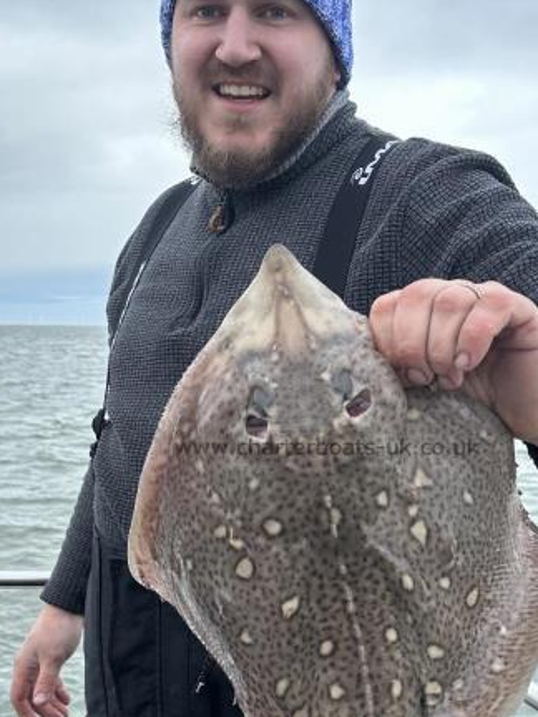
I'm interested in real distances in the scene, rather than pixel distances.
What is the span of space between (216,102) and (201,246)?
274mm

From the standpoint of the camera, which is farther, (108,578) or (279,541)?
(108,578)

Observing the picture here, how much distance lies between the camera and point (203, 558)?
1.47 meters

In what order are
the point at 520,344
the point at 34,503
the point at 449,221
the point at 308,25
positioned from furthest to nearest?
1. the point at 34,503
2. the point at 308,25
3. the point at 449,221
4. the point at 520,344

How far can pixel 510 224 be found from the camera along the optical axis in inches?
70.6

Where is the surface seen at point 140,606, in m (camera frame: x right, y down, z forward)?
(-0.23, 0.45, 1.94)

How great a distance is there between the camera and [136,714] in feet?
6.39

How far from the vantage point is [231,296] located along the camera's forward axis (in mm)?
2016

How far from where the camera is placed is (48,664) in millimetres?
2532

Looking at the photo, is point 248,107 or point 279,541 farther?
point 248,107

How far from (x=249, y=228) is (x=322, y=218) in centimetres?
17

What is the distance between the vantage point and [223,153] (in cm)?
209

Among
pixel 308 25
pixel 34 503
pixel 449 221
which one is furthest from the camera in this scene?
pixel 34 503

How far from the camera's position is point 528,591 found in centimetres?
152

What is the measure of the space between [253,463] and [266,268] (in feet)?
0.85

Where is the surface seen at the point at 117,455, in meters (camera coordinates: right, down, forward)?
(-0.29, 0.19, 2.06)

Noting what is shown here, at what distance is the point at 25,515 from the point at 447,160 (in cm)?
1333

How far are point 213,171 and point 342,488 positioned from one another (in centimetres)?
93

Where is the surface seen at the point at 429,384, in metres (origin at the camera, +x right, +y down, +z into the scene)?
(0.21, 0.03, 1.43)

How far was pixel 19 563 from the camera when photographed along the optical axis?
39.7 feet

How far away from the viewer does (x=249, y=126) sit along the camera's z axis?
82.2 inches

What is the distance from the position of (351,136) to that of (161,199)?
60 centimetres

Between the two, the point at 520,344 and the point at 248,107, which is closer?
the point at 520,344
